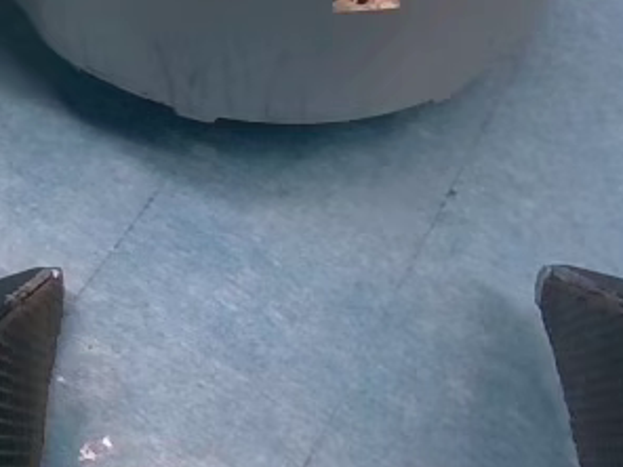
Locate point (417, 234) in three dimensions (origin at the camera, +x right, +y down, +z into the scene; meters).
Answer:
(0.015, 0.000, 0.125)

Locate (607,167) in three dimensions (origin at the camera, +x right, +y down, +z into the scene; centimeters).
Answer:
(4.6, -1.1, 13.8)

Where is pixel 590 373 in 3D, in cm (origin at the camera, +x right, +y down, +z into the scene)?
(3.0, 1.5, 9.5)

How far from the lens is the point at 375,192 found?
0.127 m

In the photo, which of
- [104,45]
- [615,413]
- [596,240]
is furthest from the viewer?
[596,240]

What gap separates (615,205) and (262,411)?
0.065 metres

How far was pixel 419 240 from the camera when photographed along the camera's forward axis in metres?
0.124

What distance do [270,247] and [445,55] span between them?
3.6 centimetres

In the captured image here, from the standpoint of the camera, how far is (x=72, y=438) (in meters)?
0.101

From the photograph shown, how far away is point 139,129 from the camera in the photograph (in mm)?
126

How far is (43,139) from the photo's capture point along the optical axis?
0.400 ft

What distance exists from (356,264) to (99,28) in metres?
0.048

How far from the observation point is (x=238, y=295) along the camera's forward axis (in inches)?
4.52

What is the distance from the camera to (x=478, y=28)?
0.115m

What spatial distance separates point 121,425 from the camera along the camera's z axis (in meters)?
0.103

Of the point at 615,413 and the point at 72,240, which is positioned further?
the point at 72,240

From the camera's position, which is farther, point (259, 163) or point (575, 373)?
point (259, 163)

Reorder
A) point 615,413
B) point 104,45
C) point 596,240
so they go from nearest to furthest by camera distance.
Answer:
point 615,413
point 104,45
point 596,240

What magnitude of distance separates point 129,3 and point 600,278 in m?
0.065

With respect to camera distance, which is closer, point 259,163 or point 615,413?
point 615,413

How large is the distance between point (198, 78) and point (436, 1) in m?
0.032

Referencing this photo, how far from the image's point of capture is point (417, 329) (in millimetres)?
117

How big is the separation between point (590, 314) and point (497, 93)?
57 millimetres
